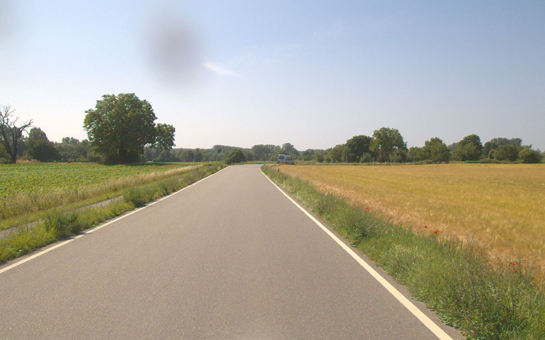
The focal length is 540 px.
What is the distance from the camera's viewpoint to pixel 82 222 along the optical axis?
12.0 metres

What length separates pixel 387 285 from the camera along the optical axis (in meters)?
6.91

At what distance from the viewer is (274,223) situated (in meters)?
13.6

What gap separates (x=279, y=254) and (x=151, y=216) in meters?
7.39

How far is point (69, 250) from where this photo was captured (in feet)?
31.6

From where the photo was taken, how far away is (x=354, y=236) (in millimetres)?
10720

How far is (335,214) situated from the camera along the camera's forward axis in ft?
46.2

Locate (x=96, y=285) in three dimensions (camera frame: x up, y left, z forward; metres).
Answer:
(-1.39, 2.21, 6.83)

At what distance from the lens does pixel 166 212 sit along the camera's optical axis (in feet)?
54.7

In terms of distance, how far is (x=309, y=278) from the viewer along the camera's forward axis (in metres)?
7.22

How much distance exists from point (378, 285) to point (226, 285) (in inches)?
76.0

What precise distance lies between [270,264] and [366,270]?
142 cm

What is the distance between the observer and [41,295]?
6.38m

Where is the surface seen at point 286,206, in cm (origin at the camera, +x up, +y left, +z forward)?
(-122, -48, 1902)

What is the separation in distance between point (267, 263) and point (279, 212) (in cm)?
831

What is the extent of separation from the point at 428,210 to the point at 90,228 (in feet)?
34.6

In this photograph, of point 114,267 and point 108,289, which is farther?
point 114,267

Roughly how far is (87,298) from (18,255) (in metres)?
3.49

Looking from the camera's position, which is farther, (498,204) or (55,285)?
(498,204)

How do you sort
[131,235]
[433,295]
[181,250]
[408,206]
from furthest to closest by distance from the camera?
[408,206]
[131,235]
[181,250]
[433,295]

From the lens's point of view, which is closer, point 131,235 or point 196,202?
point 131,235

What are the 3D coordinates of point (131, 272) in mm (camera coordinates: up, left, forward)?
(-1362, 1960, 7574)

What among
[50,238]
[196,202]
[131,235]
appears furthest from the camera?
[196,202]
